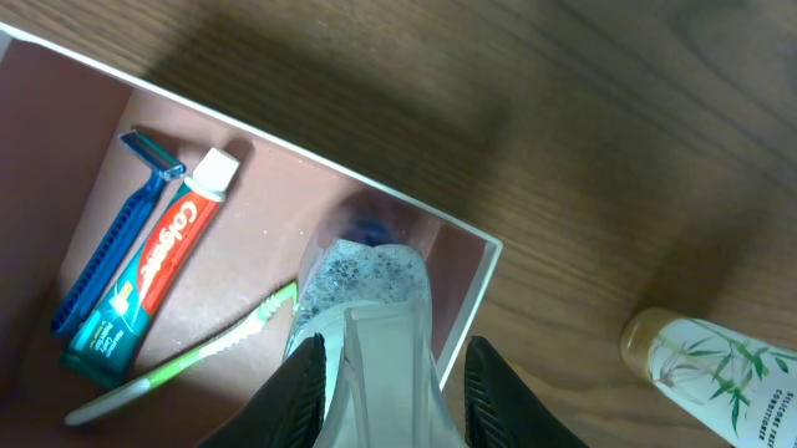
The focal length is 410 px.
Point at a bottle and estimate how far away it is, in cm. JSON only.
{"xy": [717, 371], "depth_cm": 19.7}
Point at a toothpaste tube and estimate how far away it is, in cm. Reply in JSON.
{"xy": [103, 344], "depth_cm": 21.4}
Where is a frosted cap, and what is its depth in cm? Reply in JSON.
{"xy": [214, 172], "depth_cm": 20.7}
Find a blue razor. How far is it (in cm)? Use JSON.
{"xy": [167, 167], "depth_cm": 20.0}
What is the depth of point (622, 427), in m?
0.270
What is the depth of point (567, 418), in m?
0.265
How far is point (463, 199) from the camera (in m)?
0.243
